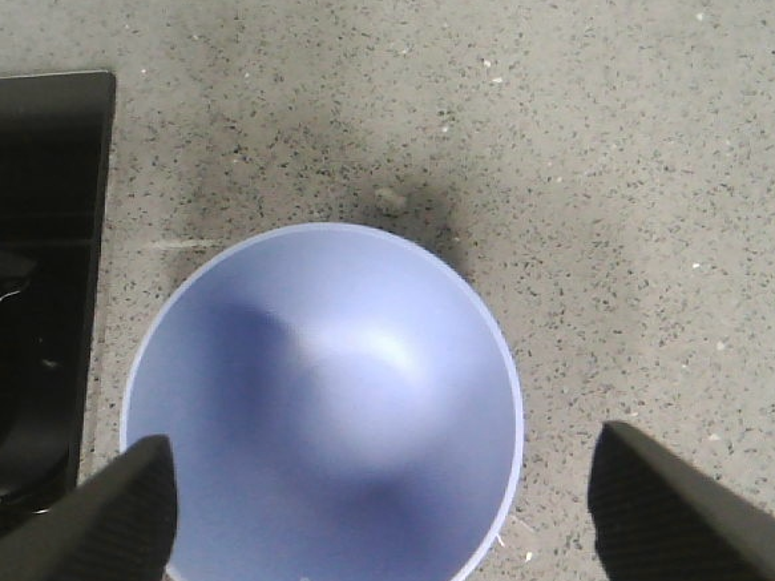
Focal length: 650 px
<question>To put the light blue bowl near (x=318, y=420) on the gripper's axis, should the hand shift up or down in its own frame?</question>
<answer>It's down.</answer>
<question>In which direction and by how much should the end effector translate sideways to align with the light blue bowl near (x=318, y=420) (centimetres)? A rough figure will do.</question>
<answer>3 centimetres left, roughly.</answer>
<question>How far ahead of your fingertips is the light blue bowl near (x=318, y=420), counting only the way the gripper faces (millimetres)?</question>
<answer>About 165 millimetres, forward only.</answer>
